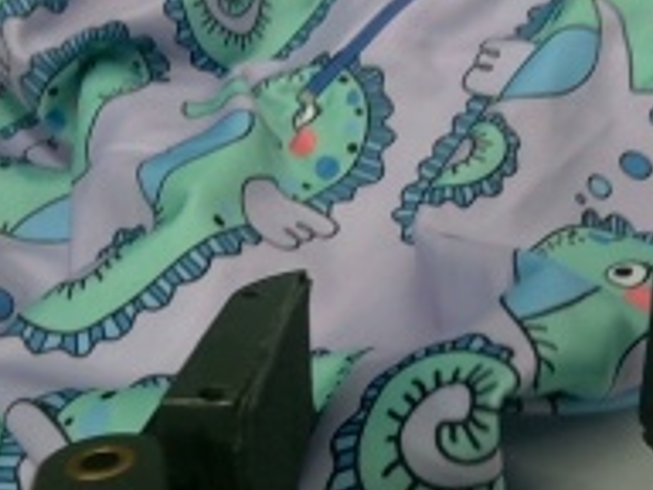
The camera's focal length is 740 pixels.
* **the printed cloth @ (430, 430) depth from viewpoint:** 8.9 centimeters.
